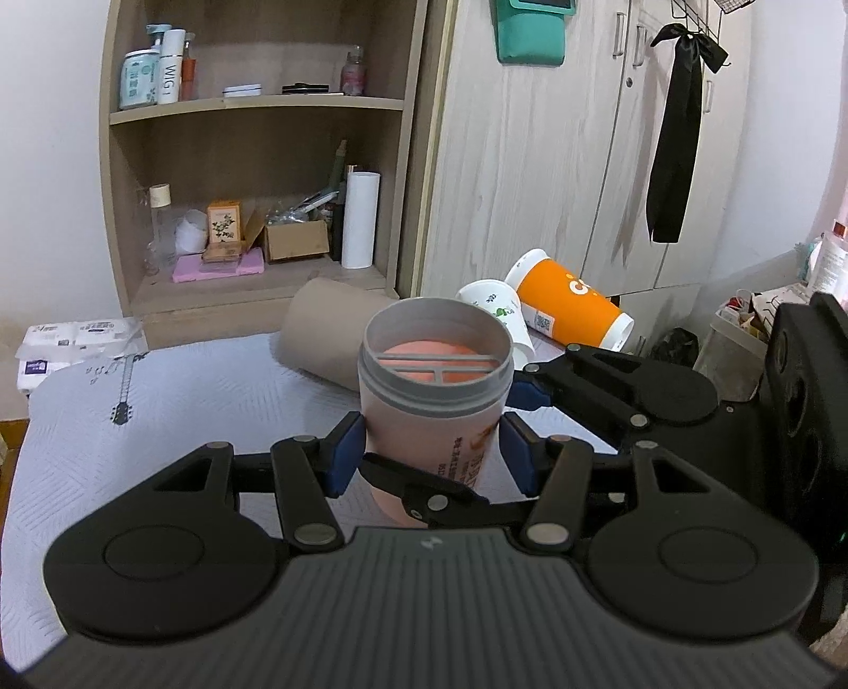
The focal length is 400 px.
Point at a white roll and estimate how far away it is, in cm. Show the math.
Pixel: (360, 220)
Endpoints: (343, 219), (376, 221)
Span in the image = √((376 − 343)² + (221 − 219)²) = 33 px
Real span ≈ 6.1 cm
Distance = focal length × real span ÷ span in the image = 400 × 6.1 ÷ 33 = 73.9 cm
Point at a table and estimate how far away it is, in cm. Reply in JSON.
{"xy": [175, 402], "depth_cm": 25.4}
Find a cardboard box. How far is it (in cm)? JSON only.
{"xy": [296, 240], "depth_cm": 69.7}
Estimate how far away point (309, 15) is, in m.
0.604
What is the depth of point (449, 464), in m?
0.136
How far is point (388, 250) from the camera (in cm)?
69.1
